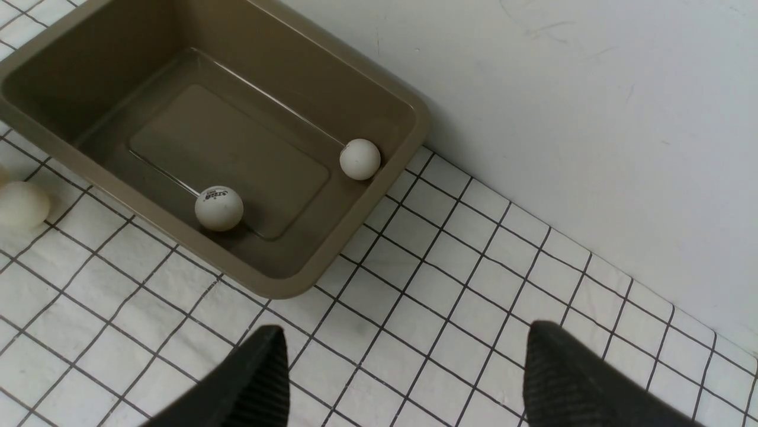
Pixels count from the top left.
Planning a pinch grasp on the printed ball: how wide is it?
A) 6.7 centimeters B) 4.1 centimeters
B) 4.1 centimeters
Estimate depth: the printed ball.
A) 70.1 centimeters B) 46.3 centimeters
B) 46.3 centimeters
